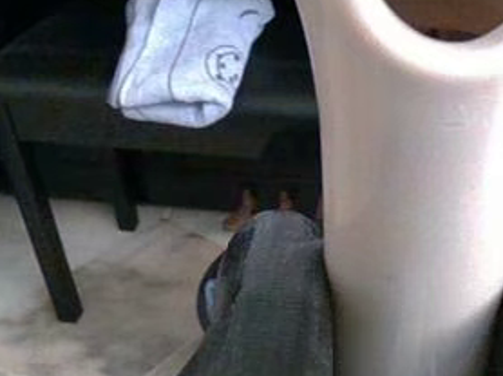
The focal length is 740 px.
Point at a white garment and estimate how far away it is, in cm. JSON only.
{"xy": [196, 24], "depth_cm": 89.9}
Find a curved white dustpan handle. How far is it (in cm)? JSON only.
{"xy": [429, 123], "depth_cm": 6.3}
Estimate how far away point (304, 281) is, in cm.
8.0
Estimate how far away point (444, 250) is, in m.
0.07
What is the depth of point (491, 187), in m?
0.07
